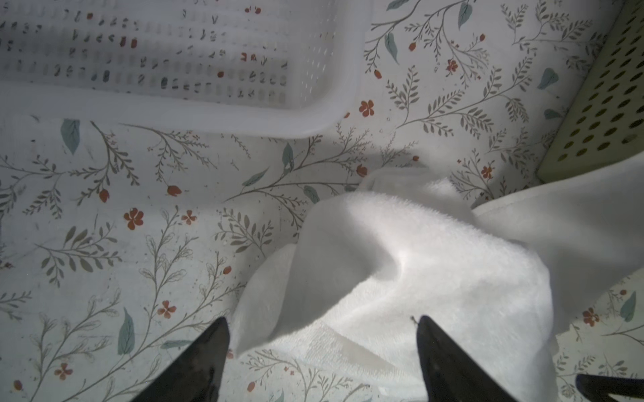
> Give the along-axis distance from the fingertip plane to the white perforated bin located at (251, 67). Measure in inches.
7.5 in
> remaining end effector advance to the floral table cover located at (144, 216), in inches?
4.4 in
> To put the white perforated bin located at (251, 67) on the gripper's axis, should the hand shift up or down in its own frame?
Up
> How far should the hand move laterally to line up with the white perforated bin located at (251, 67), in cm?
6.5 cm to the left
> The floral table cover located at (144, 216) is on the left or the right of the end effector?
Left
